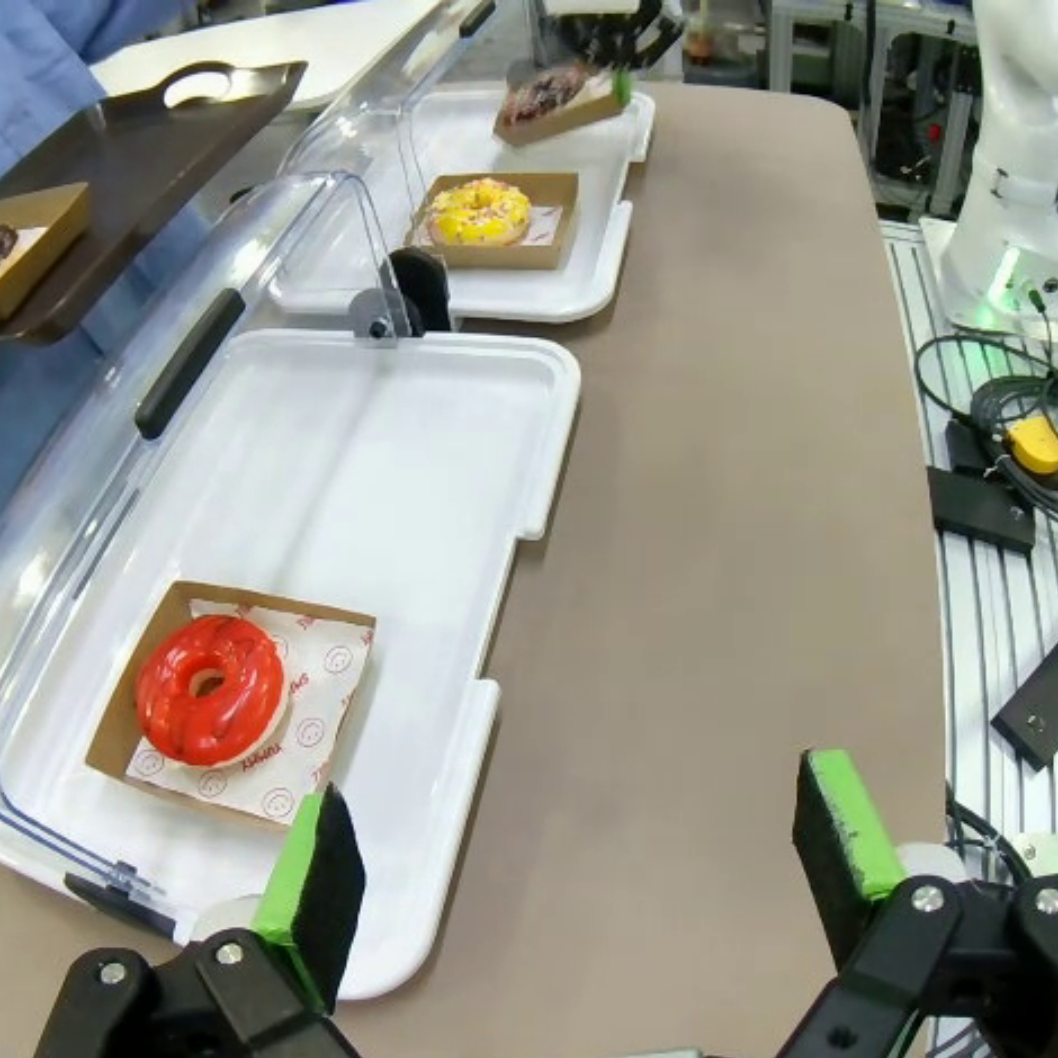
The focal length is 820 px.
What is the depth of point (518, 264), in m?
0.669
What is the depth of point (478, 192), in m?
0.713
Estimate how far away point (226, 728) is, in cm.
41.6
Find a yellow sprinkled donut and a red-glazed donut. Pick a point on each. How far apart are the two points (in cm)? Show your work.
Yellow sprinkled donut: pixel (485, 212), depth ≈ 69.6 cm
Red-glazed donut: pixel (210, 692), depth ≈ 44.2 cm
Gap across the image ≈ 41.5 cm
Depth gap = 69.6 - 44.2 = 25.4 cm
Total distance = √(gap across the image² + depth gap²) = √(41.5² + 25.4²) = 48.7 cm
